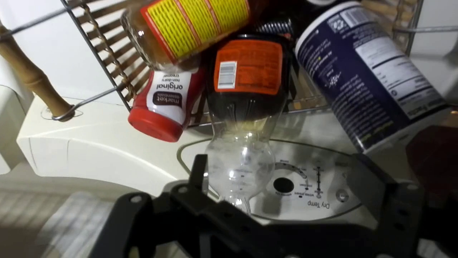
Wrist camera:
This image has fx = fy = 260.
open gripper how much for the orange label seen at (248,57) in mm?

74 millimeters.

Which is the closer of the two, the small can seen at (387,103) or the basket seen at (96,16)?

The small can.

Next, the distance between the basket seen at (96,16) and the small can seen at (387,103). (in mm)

305 millimeters.

